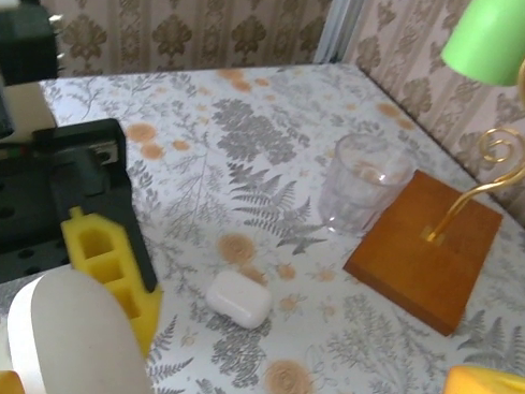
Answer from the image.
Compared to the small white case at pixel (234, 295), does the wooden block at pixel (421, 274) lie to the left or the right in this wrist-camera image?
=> right
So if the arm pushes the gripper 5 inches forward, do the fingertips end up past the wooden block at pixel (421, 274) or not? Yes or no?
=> no
